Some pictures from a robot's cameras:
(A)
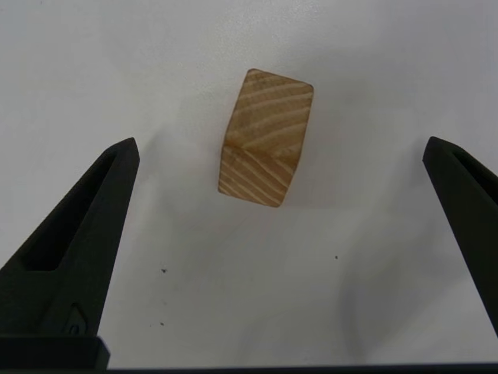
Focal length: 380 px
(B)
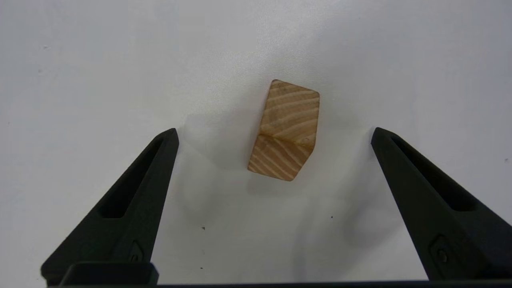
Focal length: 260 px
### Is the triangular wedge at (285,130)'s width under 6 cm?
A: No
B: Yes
B

